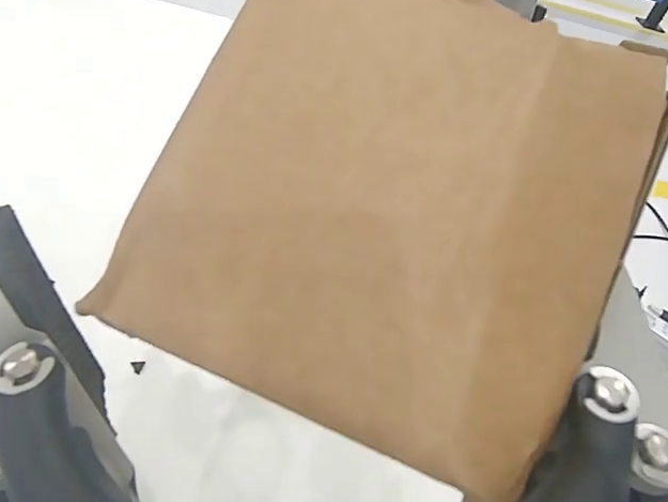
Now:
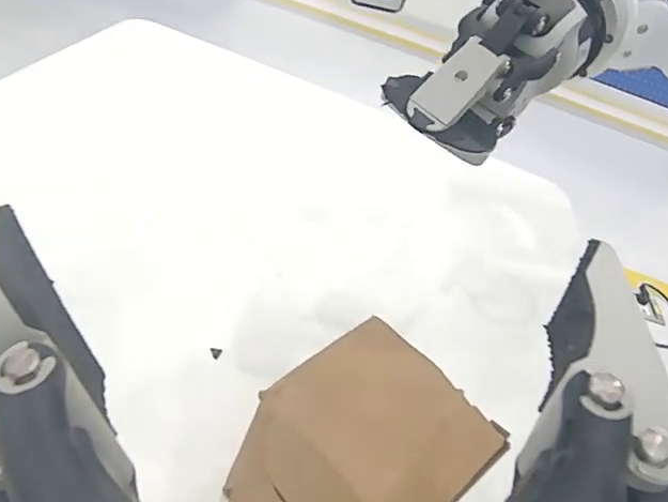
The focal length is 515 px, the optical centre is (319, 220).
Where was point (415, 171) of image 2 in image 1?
hidden
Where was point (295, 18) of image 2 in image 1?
out of view
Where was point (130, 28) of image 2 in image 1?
out of view
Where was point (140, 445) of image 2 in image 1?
hidden
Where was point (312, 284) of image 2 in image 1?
hidden
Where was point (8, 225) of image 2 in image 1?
on the gripper
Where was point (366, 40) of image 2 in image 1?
out of view
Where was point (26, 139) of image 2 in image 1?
out of view
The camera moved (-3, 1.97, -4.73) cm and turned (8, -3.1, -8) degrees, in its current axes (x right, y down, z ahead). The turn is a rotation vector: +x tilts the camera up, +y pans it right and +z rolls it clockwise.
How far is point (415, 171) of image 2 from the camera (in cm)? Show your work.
Same point in image 1: hidden, so can't triangulate
Estimated depth ≈ 55.1 cm
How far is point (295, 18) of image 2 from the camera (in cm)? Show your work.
Same point in image 1: out of view, so can't triangulate
Estimated depth ≈ 276.3 cm
